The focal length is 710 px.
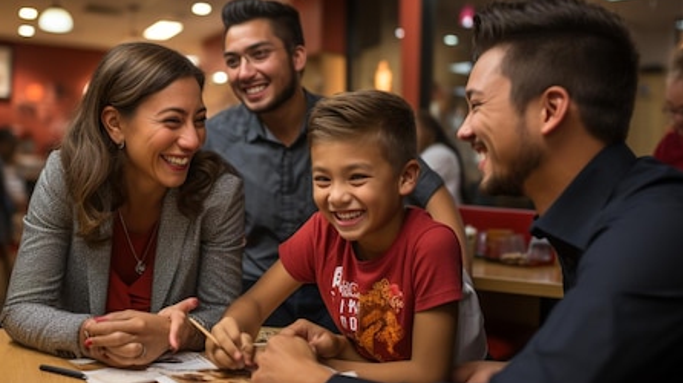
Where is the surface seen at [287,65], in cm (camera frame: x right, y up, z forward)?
(-19, 44, 246)

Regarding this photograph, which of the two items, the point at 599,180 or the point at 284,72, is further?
the point at 284,72

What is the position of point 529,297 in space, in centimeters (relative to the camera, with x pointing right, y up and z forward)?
(69, -39, 264)

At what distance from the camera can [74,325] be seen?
1.40m

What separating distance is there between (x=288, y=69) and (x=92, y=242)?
1.07 m

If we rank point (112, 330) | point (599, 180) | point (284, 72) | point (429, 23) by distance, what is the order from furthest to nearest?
point (429, 23) → point (284, 72) → point (112, 330) → point (599, 180)

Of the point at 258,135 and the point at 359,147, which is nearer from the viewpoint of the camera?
the point at 359,147

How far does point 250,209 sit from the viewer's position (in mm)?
2387

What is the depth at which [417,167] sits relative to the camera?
1567 millimetres

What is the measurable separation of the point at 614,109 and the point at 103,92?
3.91 feet

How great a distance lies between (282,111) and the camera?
2439 mm

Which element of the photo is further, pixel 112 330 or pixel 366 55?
pixel 366 55

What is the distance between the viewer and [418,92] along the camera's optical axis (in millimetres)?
6527

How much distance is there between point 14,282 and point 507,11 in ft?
3.92

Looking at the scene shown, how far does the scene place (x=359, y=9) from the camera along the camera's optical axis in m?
8.47

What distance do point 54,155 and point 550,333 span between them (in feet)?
4.29

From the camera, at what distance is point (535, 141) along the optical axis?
3.83 ft

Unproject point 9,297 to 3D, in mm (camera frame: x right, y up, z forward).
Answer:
(-735, -236, 1544)

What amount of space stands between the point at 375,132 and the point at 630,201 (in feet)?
1.99

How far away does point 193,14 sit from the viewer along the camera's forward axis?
6.94 meters

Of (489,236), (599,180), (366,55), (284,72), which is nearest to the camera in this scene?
(599,180)

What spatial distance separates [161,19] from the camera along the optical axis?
8745 mm

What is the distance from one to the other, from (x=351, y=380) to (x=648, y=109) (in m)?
4.42
